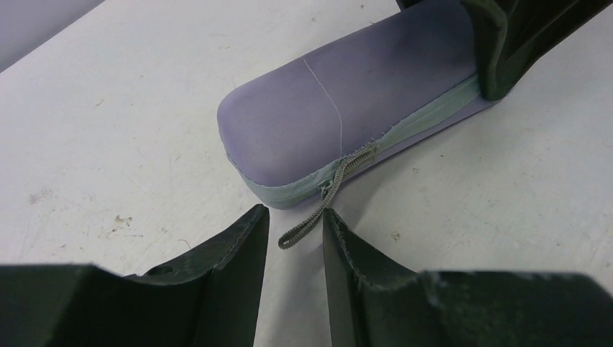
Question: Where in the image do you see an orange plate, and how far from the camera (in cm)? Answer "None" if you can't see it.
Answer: None

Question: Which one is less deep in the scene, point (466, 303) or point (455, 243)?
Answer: point (466, 303)

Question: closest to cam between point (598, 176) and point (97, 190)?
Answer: point (598, 176)

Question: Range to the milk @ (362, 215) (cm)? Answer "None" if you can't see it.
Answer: None

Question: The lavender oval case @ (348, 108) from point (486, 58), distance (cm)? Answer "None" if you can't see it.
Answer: about 6.8 cm

